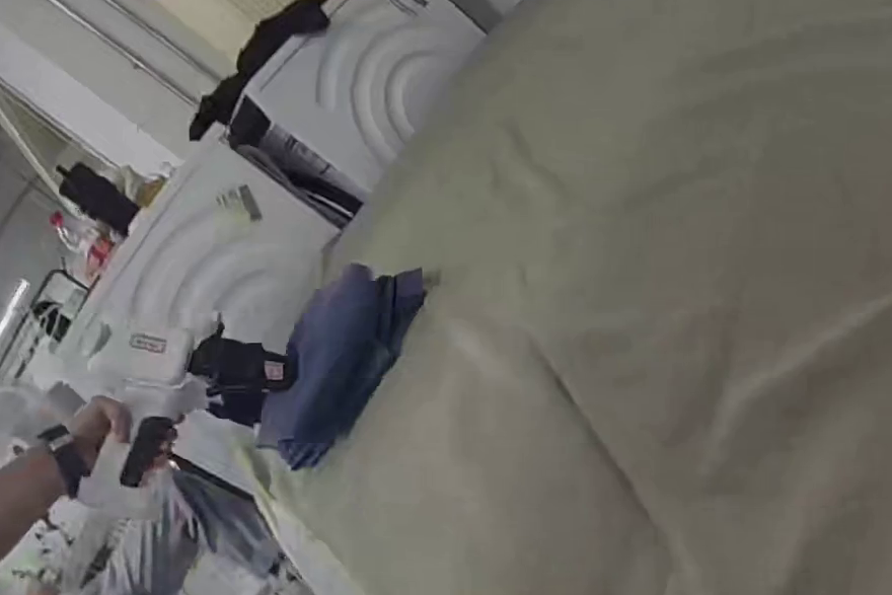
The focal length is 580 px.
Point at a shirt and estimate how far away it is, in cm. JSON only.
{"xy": [353, 336], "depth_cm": 45.1}
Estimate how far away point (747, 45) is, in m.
0.328
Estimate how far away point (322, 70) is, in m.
1.068
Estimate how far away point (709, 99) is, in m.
0.326
